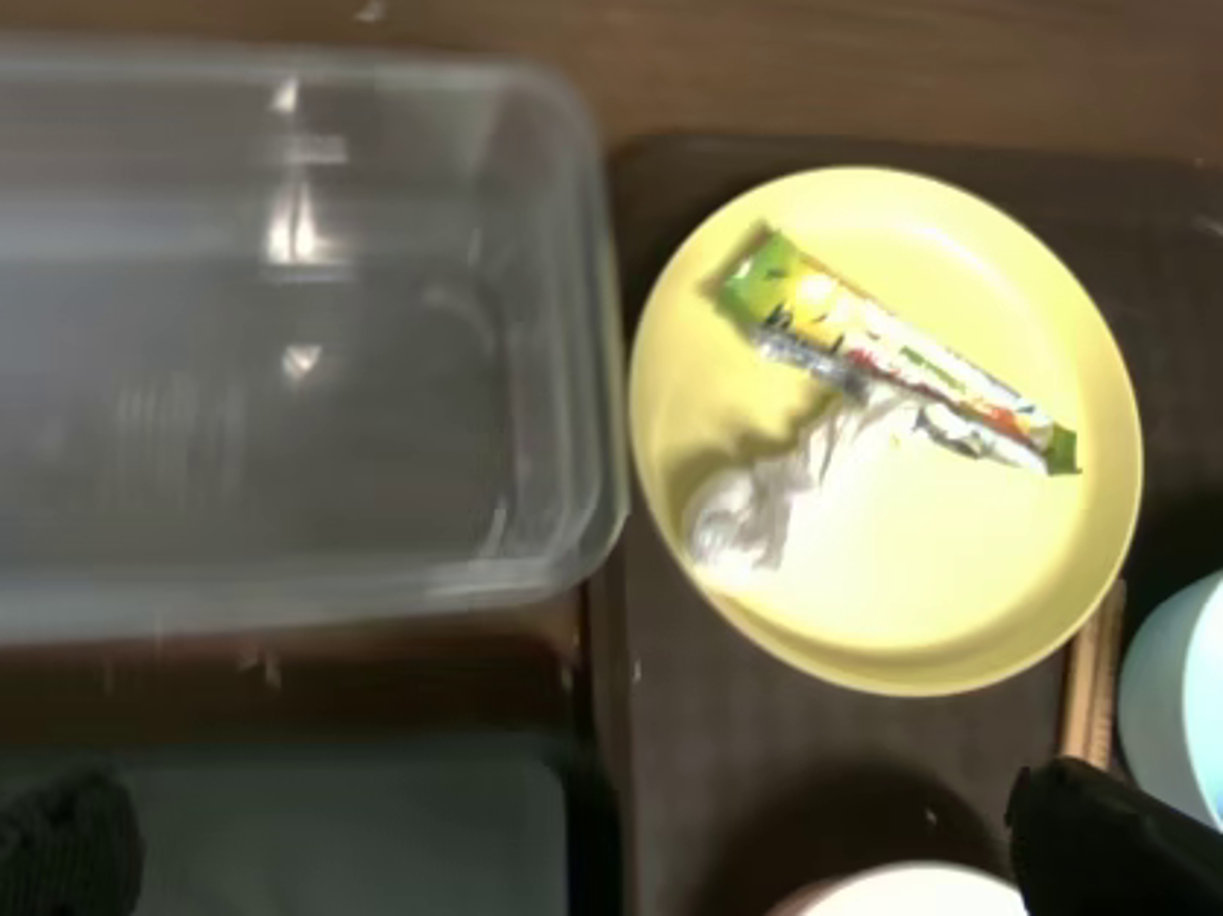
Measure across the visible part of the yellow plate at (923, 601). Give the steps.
Actual size: about 18.2 cm
Opposite edges: (885, 171), (885, 692)
Size in the image = 692 - 171 = 521 px
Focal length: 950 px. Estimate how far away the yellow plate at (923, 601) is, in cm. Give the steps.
Distance from the camera = focal length * actual size / size in the image = 950 * 18.2 / 521 = 33.2 cm
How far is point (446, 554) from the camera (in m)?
0.302
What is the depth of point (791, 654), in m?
0.302
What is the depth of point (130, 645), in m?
0.289
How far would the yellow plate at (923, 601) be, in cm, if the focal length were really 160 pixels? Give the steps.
Distance from the camera = focal length * actual size / size in the image = 160 * 18.2 / 521 = 5.6 cm
